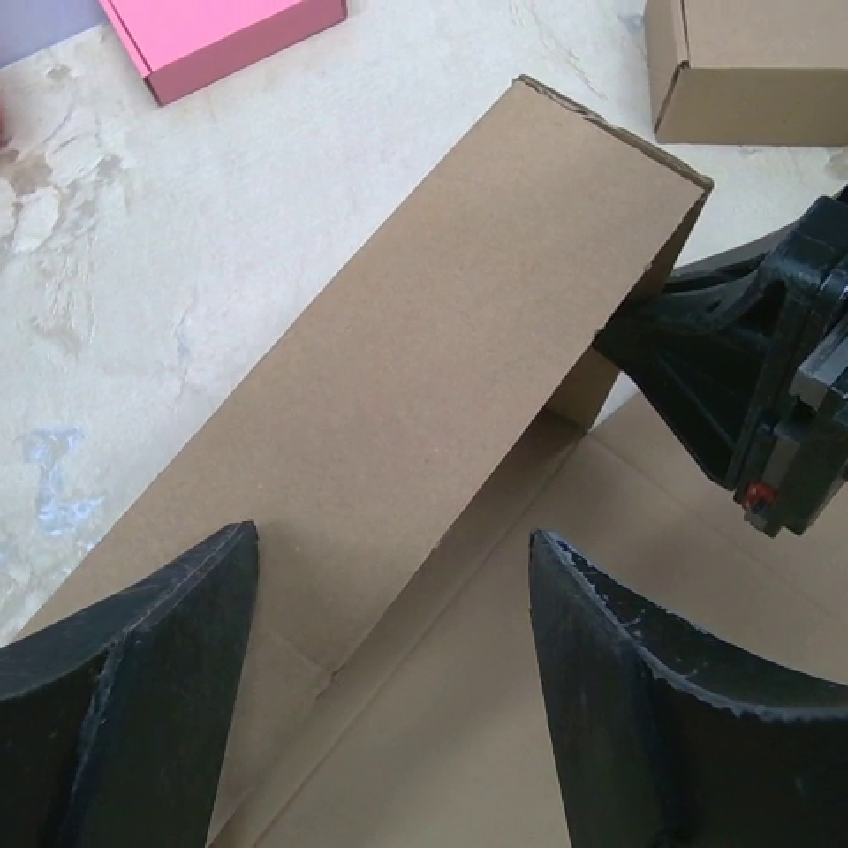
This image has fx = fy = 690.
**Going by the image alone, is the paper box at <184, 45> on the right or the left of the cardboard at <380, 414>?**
left

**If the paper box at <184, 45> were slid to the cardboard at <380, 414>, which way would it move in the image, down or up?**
down

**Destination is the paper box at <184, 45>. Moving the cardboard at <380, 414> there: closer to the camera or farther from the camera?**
farther

